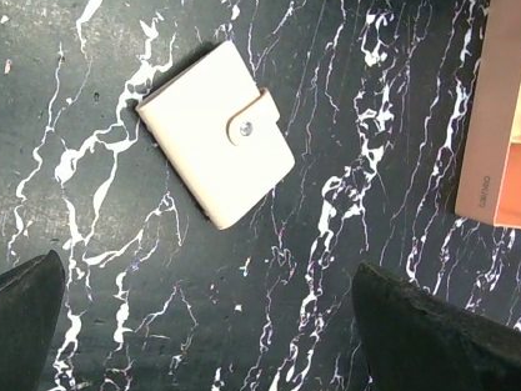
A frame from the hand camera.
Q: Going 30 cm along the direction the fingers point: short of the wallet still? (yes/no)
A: No.
